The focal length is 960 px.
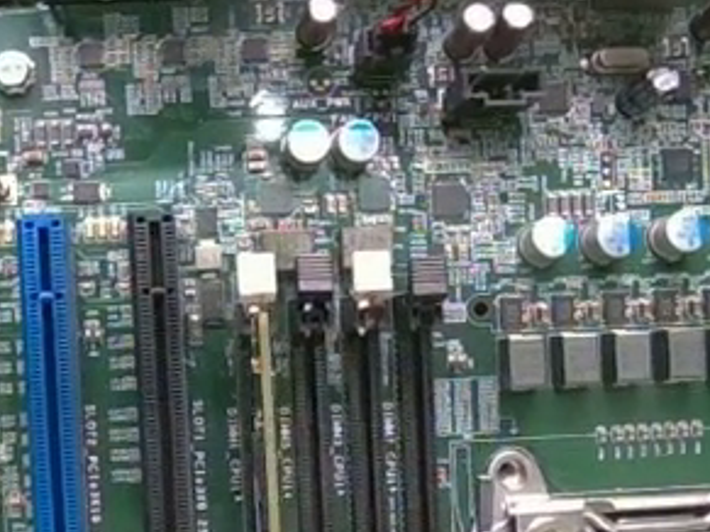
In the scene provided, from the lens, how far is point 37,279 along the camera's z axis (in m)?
0.173

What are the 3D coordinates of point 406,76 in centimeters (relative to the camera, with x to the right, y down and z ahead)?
(0.9, -3.7, 19.7)

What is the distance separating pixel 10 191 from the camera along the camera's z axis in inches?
7.17

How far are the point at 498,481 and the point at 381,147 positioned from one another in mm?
70

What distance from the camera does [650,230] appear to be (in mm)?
201

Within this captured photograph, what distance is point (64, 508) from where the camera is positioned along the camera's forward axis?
169mm

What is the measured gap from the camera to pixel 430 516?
0.186 metres

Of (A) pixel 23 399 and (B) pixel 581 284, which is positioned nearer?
(A) pixel 23 399

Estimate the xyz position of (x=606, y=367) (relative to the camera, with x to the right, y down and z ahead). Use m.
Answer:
(0.049, 0.020, 0.194)

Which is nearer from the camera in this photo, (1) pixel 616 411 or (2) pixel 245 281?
(2) pixel 245 281

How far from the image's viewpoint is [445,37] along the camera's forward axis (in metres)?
0.199

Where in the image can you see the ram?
(272,474)

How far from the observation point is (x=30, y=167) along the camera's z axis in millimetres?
183

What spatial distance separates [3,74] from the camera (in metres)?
0.183

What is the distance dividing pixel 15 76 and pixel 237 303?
0.061 m

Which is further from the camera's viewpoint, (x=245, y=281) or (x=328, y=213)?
(x=328, y=213)

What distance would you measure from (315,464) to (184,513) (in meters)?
0.027

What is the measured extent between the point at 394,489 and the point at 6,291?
3.33 inches
